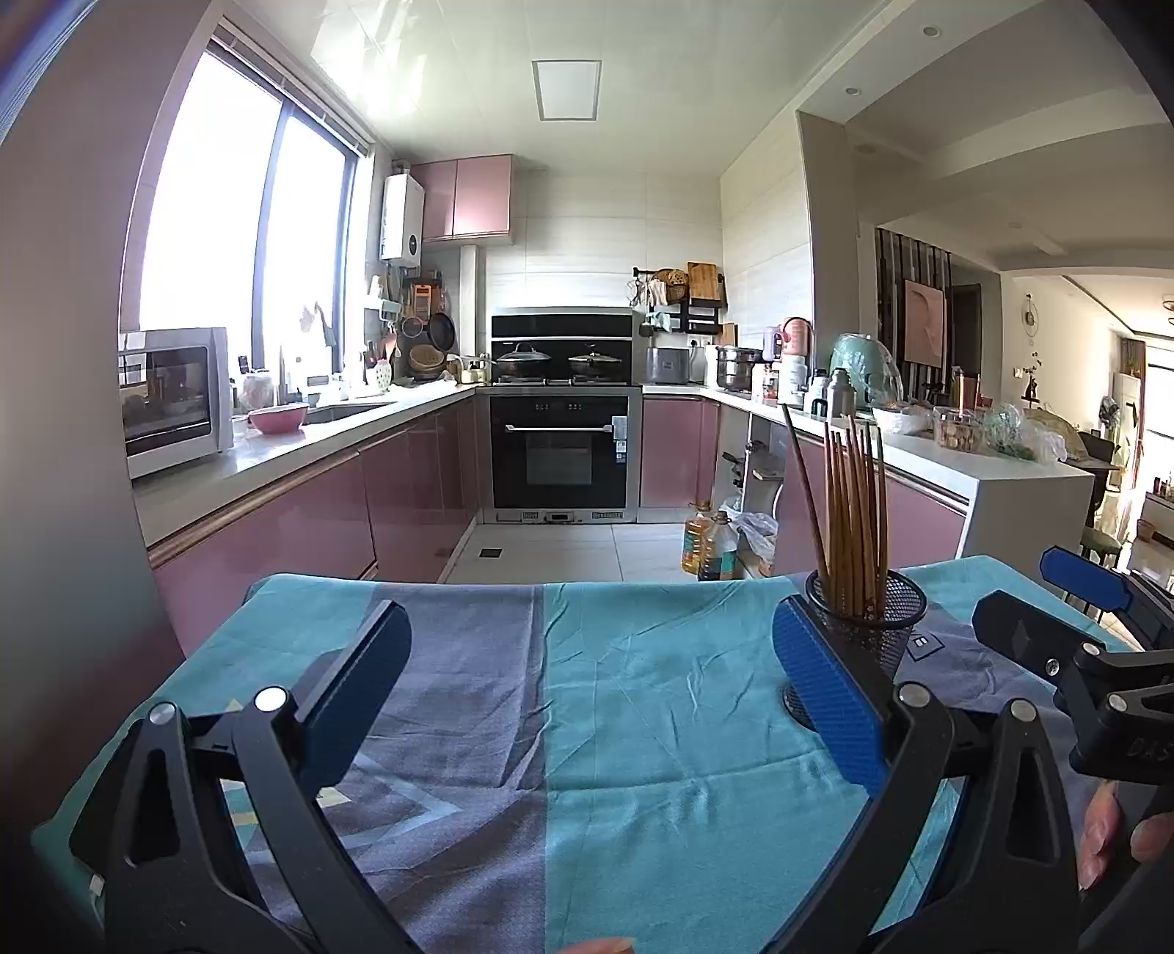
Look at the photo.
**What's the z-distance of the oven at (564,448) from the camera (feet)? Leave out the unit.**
8

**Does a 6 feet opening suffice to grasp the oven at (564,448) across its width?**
Yes

